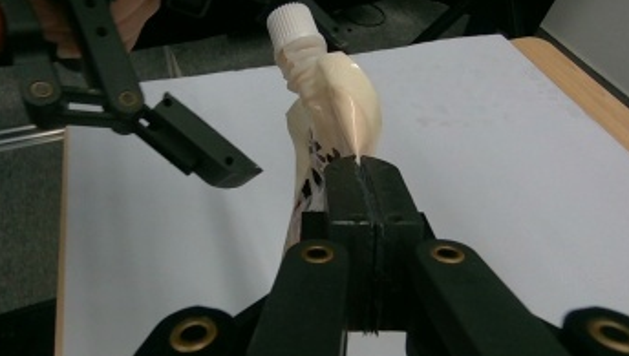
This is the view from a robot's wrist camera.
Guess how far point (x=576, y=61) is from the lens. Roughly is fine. Its depth is about 140 cm.
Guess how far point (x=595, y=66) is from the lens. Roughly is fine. Its depth is about 136 cm.
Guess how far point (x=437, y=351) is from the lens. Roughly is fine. Its depth is about 6 cm.
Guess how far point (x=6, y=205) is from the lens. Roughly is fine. Its depth is about 110 cm.
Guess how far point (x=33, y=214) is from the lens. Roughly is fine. Its depth is about 109 cm.
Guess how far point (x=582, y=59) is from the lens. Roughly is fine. Its depth is about 139 cm.
